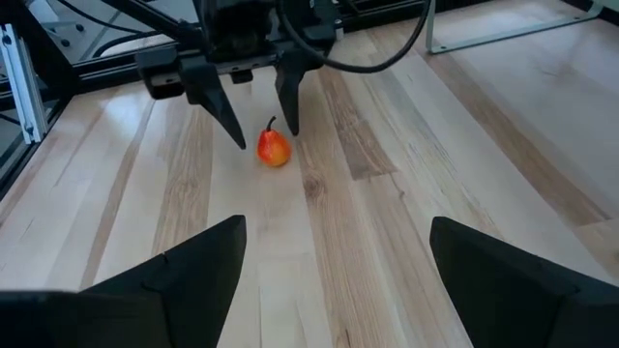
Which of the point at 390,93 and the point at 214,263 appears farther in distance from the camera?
the point at 390,93

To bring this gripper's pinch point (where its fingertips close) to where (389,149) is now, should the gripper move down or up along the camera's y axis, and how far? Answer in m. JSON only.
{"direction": "up", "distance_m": 0.043}

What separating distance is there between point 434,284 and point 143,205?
255 mm

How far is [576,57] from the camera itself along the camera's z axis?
338 millimetres

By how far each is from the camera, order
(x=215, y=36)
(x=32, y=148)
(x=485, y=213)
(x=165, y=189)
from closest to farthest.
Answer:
(x=485, y=213) → (x=215, y=36) → (x=165, y=189) → (x=32, y=148)

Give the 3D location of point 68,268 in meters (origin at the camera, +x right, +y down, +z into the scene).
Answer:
(-0.199, 0.076, 0.254)

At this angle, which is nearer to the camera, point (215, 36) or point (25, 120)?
point (215, 36)

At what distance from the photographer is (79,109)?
0.432 metres

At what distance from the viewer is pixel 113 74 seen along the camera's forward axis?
453 millimetres

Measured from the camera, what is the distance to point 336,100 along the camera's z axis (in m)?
0.353

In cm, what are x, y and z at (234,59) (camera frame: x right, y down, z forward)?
(-7.0, -10.7, 28.8)

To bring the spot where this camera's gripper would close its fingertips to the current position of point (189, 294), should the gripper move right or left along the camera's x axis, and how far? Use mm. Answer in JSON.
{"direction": "left", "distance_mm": 37}

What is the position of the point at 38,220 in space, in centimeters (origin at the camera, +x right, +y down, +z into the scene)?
(-26.1, 4.3, 29.7)

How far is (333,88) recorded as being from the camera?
14.59 inches

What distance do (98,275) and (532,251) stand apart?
31.8 cm

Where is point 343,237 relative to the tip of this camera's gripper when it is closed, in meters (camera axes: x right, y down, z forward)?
(0.014, 0.028, 0.127)

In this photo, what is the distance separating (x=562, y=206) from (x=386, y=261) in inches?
5.30

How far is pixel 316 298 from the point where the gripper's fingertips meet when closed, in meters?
0.117

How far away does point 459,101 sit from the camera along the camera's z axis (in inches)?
12.62

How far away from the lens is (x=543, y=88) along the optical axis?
1.031 feet

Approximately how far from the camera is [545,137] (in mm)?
270

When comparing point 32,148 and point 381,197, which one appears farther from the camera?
point 32,148

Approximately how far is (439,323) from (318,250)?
90mm

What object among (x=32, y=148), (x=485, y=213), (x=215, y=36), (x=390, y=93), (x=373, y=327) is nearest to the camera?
(x=373, y=327)

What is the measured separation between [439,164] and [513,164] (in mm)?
57

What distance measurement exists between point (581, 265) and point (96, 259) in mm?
353

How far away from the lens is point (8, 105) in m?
0.458
